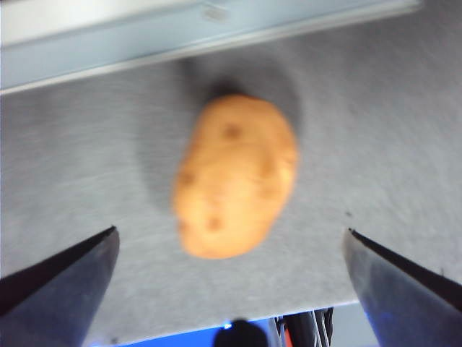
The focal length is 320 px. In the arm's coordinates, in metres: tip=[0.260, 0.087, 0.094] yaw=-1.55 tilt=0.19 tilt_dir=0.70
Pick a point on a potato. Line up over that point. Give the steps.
Potato: pixel (235, 175)
Going straight down, the gripper lands at: (246, 201)
Gap right in the image ≈ -0.007 m
Gap up in the image ≈ 0.015 m
Image right, in the arm's axes = (cos(yaw), sin(yaw)) = (cos(-1.55), sin(-1.55)) = (0.021, -1.000)
Image up, in the arm's axes = (-sin(yaw), cos(yaw)) = (1.000, 0.021)
Move = gap right × image right + gap up × image up = -0.007 × (0.021, -1.000) + 0.015 × (1.000, 0.021) = (0.015, 0.007) m
Target = tip + move = (0.260, 0.087) + (0.015, 0.007) = (0.275, 0.094) m
Distance to move = √(0.015² + 0.007²) = 0.017 m
Lined up before moving (within 0.02 m)? 0.017 < 0.02, so yes
